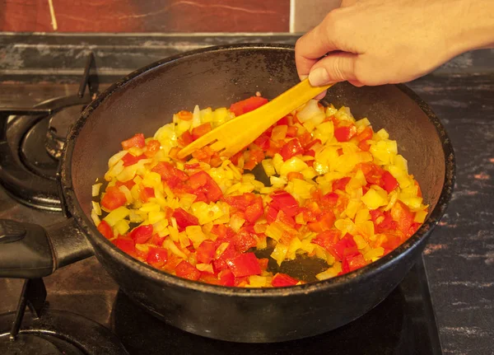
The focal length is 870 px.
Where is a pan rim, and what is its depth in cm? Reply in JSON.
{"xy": [241, 291], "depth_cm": 55.1}
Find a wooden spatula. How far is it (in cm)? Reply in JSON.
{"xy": [253, 122], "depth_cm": 70.7}
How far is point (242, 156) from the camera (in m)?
0.748
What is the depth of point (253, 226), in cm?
68.5
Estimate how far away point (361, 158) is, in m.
0.720
